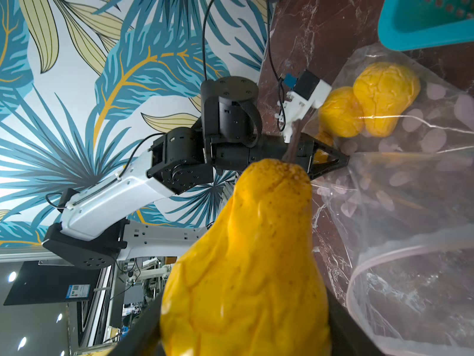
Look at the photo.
What side-to-side motion aligns the claw with the teal basket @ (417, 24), in centimetres?
Answer: right: 16.4
Is the gripper currently to the right of the yellow fruit @ (387, 84), so that it must move left? Yes or no?
Answer: no
if the hand moves 9 cm straight ahead, does it still fall short of the yellow fruit @ (387, 84)
Yes or no?
Answer: yes
